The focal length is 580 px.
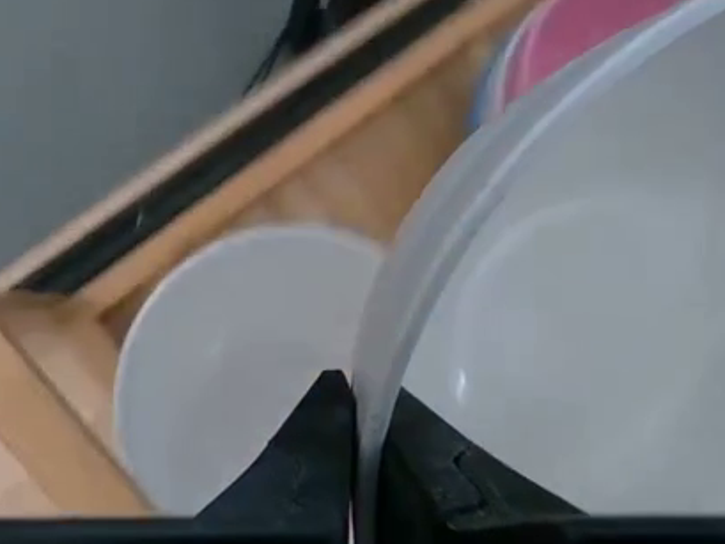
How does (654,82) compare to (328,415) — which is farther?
(654,82)

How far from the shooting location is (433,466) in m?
0.068

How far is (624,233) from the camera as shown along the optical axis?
0.453 ft

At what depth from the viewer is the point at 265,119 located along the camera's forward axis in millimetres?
333

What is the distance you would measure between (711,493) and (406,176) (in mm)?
251

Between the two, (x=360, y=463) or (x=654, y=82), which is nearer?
(x=360, y=463)

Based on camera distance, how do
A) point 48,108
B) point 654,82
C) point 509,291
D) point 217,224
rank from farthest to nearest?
1. point 48,108
2. point 217,224
3. point 509,291
4. point 654,82

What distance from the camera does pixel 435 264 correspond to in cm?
8.1

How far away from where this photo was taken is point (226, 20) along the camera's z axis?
1.012m

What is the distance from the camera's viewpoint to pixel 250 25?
3.358ft

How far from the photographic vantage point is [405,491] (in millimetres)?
71

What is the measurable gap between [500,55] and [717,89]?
0.564ft

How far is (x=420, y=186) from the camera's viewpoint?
0.368m

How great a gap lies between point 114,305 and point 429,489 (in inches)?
11.30

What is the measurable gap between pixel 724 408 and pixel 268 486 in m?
0.140

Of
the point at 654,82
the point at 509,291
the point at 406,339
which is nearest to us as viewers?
the point at 406,339

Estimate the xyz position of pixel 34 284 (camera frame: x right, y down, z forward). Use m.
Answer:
(-0.177, 0.007, 0.295)

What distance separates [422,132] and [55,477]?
289 millimetres

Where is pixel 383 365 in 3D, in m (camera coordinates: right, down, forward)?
(0.003, 0.014, 0.084)

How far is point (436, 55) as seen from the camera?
361mm

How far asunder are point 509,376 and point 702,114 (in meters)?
0.069

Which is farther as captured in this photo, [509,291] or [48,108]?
[48,108]

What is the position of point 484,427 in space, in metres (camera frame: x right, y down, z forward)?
(0.029, 0.038, 0.140)
